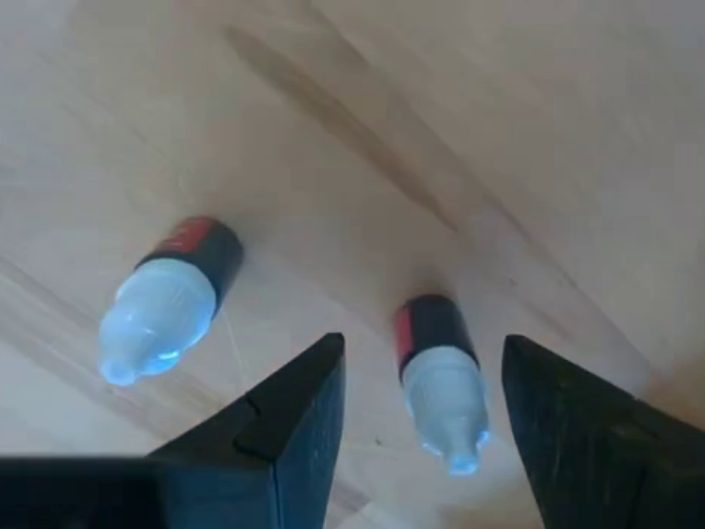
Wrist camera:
- Please report the distance between the fingertips and the white cap near (443,388).
- Around 0.018 meters.
